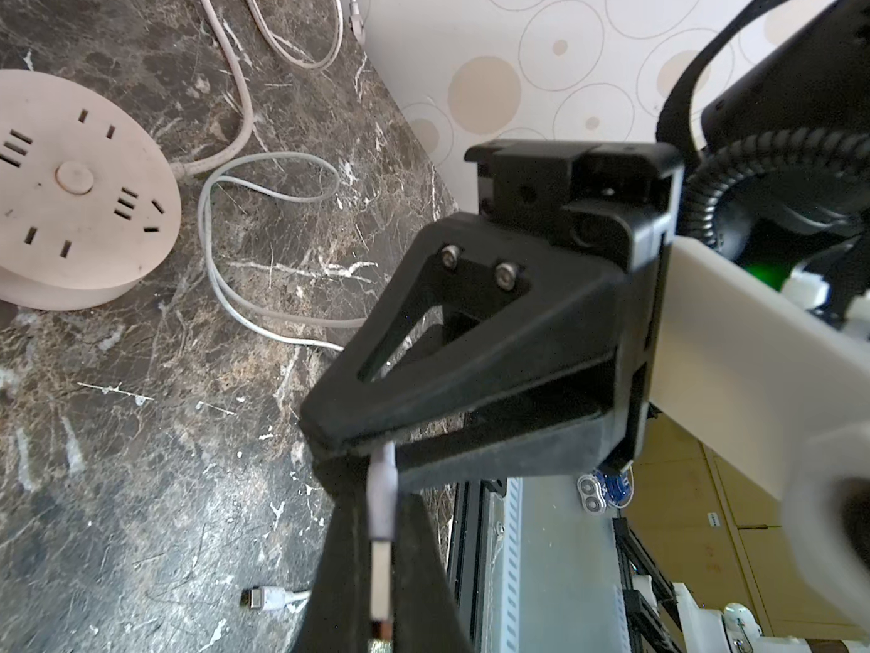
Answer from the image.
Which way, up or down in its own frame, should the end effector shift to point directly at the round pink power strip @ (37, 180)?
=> up
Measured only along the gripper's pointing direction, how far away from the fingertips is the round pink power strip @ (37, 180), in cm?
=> approximately 11.5 cm
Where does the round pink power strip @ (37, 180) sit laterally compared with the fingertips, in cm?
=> 14.5 cm to the left
